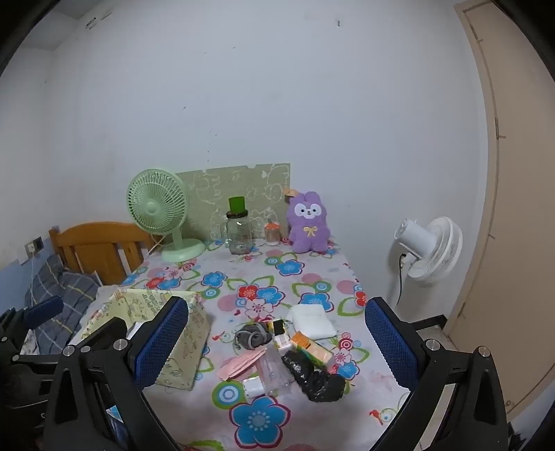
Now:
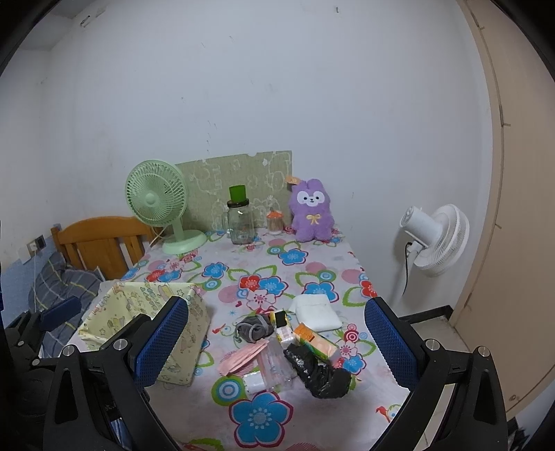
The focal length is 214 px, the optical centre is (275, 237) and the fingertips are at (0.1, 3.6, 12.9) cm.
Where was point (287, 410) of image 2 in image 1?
[285, 413]
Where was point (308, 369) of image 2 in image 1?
[305, 374]
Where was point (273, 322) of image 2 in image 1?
[271, 330]
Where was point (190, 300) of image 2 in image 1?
[192, 308]
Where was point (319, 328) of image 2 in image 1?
[315, 336]
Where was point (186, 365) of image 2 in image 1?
[188, 370]
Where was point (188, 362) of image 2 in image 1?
[189, 367]
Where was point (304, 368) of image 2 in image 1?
[301, 373]
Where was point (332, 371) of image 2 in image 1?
[327, 376]
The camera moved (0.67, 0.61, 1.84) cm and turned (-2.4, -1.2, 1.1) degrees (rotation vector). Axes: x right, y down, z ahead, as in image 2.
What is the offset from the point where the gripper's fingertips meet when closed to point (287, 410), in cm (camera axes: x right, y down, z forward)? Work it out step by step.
In image 1: (285, 413)
Lens distortion: too large to triangulate
Depth ≈ 21.5 cm
Right of the camera ≈ 1.5 cm
Down from the camera ≈ 22.9 cm
From the fingertips = (right, down, depth) - fingertips = (1.5, 22.9, 21.5) - (0.1, 3.6, 12.9) = (1.4, 19.3, 8.6) cm
Between the fingers? no
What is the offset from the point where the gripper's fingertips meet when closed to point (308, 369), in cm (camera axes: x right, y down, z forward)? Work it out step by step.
In image 1: (305, 374)
Lens distortion: too large to triangulate
Depth ≈ 23.9 cm
Right of the camera ≈ 4.3 cm
Down from the camera ≈ 17.1 cm
From the fingertips = (right, down, depth) - fingertips = (4.3, 17.1, 23.9) - (0.1, 3.6, 12.9) = (4.2, 13.5, 11.0) cm
Between the fingers? no
